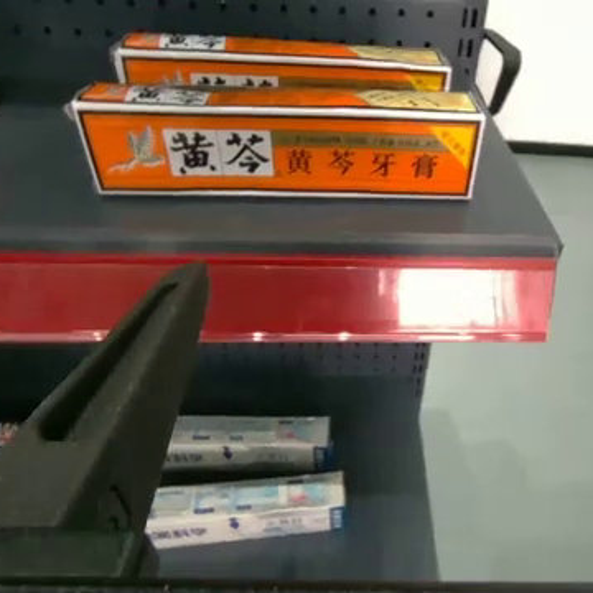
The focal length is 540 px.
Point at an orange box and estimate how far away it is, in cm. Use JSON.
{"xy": [206, 60], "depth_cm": 30.4}
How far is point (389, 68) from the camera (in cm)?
30.5
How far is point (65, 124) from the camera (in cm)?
34.6
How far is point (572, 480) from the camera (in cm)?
133.1
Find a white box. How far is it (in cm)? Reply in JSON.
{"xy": [254, 509], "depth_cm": 55.8}
